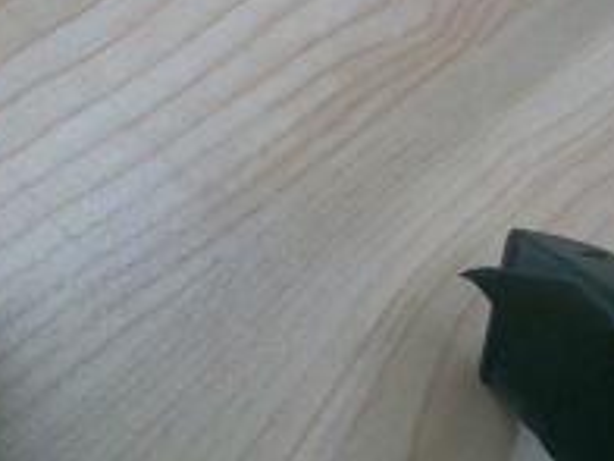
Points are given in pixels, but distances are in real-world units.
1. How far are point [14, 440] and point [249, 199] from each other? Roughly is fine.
0.05 meters
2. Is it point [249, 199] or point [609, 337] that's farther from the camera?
point [249, 199]
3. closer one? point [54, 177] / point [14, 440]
point [14, 440]
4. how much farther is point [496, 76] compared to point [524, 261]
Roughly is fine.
0.04 meters
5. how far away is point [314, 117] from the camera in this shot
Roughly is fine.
0.13 meters
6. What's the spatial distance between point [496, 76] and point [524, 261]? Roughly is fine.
0.06 meters
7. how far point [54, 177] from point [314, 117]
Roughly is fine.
0.05 meters
